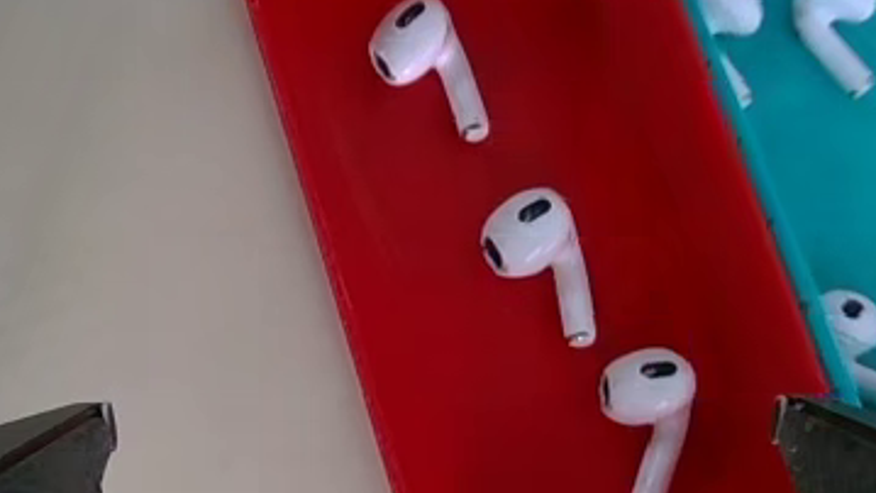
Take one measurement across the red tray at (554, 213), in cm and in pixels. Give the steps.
True size ≈ 9.9 cm
Endpoints: (333, 282), (741, 156)
Size in pixels = sqrt((741 - 333)^2 + (282 - 156)^2) = 427 px
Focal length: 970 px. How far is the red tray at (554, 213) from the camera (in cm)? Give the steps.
Depth = focal length * true size / size in pixels = 970 * 9.9 / 427 = 22.5 cm
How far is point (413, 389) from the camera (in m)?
0.230
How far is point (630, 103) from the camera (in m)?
0.254
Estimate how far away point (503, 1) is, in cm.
25.7
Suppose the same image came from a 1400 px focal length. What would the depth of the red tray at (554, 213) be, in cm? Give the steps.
Depth = focal length * true size / size in pixels = 1400 * 9.9 / 427 = 32.5 cm
